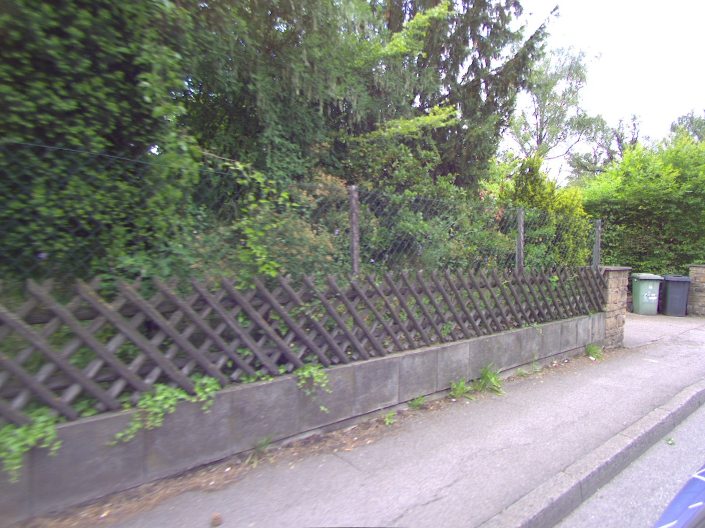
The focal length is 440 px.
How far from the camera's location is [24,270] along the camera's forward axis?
2905 millimetres

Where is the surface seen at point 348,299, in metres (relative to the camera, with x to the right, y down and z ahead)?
(-0.03, 0.29, 3.67)

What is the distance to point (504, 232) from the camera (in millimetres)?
6159

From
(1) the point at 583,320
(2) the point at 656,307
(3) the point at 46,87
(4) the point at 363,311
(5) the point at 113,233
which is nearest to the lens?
(3) the point at 46,87

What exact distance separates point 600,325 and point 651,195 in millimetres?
7128

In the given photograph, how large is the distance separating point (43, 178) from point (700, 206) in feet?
46.5

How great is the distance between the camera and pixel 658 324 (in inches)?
368

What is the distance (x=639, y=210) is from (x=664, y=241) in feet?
4.23

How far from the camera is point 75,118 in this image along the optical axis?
239 cm

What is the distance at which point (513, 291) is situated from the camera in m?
4.98

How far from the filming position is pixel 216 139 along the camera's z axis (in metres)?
4.16

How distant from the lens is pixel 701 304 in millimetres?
11134

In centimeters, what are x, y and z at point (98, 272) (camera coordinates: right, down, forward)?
(-160, 5, 278)

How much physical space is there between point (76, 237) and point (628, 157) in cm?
1432

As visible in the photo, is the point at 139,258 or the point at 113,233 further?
the point at 113,233

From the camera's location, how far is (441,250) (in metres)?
5.53

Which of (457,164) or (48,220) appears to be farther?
(457,164)

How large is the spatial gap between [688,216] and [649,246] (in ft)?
3.71

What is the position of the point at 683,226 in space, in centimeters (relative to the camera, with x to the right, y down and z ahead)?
(887, -97, 1164)

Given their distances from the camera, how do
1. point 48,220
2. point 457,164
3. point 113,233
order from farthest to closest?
point 457,164
point 113,233
point 48,220

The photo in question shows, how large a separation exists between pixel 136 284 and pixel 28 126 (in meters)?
0.95

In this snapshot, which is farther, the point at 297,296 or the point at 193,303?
the point at 297,296

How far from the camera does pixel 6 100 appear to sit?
2.17 metres
